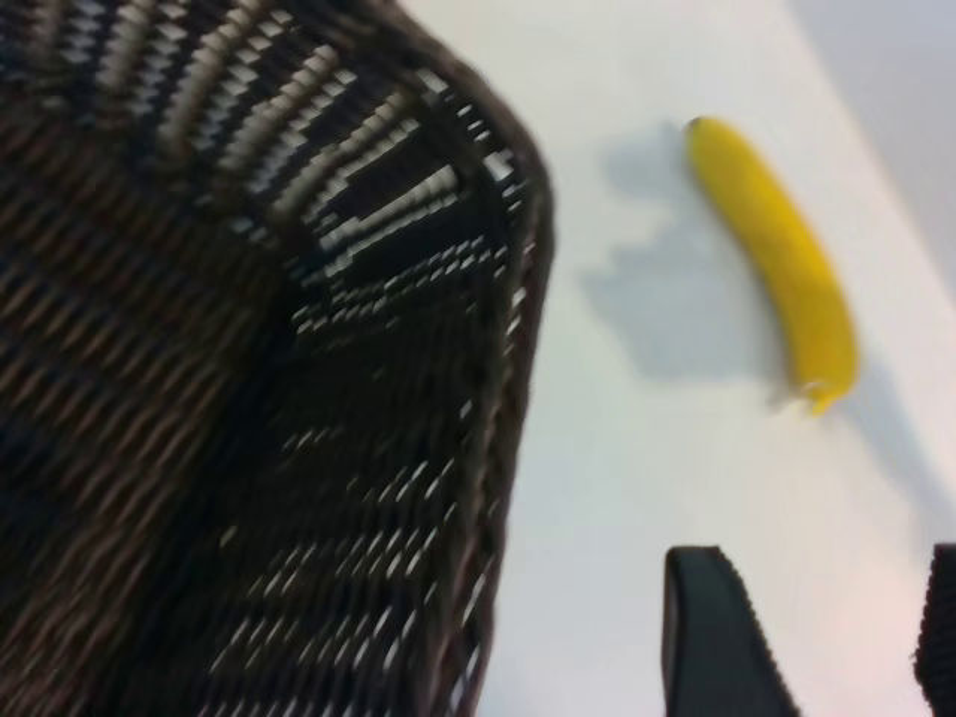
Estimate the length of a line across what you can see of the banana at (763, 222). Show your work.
True span ≈ 17.2 cm
Endpoints: (716, 120), (843, 393)
Apparent span = √((843 - 716)² + (393 - 120)²) = 301 px
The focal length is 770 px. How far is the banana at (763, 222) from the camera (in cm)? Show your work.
Depth = focal length × true span / apparent span = 770 × 17.2 / 301 = 44.0 cm
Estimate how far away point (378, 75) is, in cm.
22.6
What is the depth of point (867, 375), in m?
0.52
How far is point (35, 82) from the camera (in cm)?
24.7
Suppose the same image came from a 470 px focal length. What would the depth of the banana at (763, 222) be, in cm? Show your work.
Depth = focal length × true span / apparent span = 470 × 17.2 / 301 = 26.9 cm
